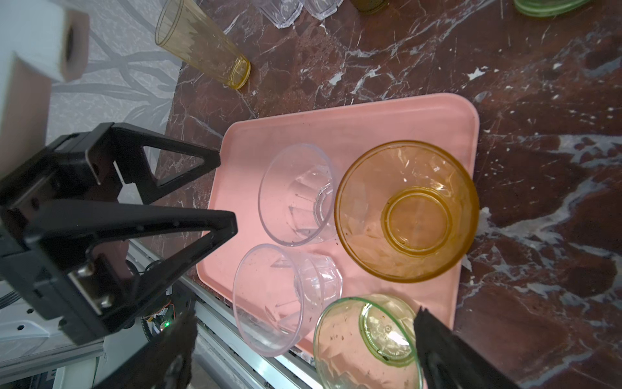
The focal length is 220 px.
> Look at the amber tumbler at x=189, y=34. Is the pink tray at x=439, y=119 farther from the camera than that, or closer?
closer
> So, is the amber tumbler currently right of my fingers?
no
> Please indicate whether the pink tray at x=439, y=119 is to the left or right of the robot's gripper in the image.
right
